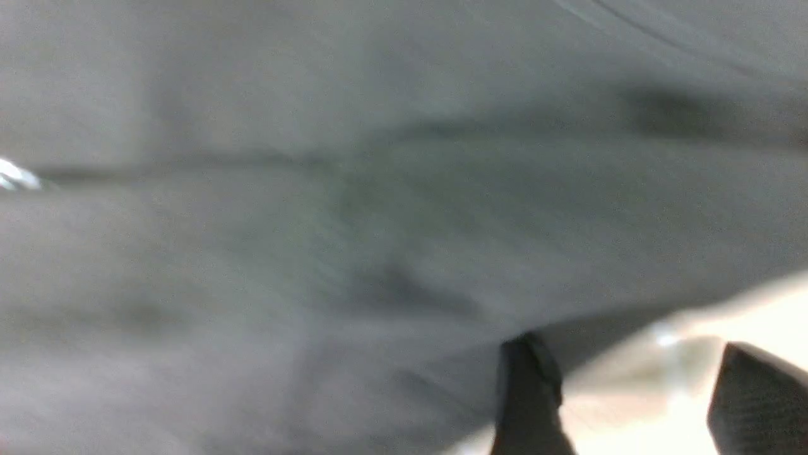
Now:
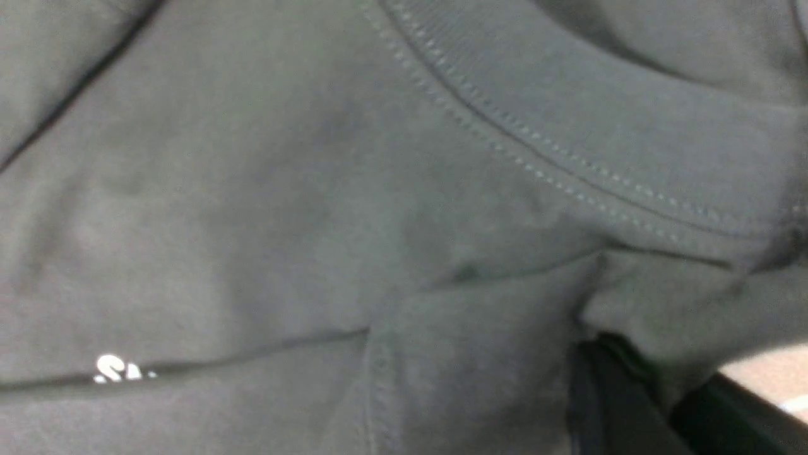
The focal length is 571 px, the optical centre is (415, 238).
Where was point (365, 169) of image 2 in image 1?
out of view
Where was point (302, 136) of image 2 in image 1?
out of view
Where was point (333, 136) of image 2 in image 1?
out of view
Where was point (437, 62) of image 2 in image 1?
out of view
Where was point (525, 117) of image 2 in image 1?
out of view
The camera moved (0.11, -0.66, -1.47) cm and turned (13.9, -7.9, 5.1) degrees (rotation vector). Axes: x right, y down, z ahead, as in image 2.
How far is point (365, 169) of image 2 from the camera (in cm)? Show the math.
Match in image 1: out of view, so can't triangulate
Depth ≈ 12.5 cm
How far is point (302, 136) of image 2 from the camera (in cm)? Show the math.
Match in image 1: out of view, so can't triangulate
Depth ≈ 12.6 cm
